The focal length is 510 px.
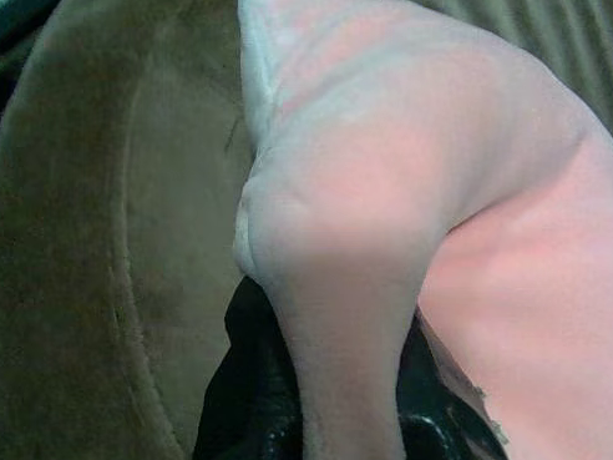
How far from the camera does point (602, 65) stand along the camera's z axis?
0.447 metres

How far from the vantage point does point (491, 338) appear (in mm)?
100

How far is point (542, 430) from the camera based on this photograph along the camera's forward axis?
0.091m

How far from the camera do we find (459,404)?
6.0cm

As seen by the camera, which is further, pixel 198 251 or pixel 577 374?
pixel 198 251

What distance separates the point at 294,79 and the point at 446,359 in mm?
81

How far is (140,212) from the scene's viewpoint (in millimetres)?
264

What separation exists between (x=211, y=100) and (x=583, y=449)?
27.1cm

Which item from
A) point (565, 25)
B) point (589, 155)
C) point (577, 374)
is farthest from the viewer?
point (565, 25)

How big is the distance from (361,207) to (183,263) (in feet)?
0.691

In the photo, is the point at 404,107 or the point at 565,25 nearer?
the point at 404,107

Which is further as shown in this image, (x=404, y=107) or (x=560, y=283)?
(x=560, y=283)

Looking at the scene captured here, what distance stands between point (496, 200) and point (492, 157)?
1.2 cm

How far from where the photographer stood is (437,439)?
0.057m

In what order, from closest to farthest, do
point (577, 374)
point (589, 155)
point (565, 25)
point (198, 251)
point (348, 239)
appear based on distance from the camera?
point (348, 239) < point (577, 374) < point (589, 155) < point (198, 251) < point (565, 25)

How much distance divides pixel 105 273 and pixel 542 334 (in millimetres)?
203

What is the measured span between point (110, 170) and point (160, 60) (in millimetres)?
77

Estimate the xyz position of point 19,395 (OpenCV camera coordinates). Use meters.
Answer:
(-0.129, 0.074, 0.221)

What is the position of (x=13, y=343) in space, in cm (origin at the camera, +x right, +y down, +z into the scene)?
(-13.6, 5.3, 23.0)

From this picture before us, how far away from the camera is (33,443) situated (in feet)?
0.704

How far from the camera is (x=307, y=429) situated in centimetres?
6.0

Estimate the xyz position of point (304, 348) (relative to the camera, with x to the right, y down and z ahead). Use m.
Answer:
(0.000, 0.014, 0.062)

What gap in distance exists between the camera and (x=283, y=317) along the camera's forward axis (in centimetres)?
6.4
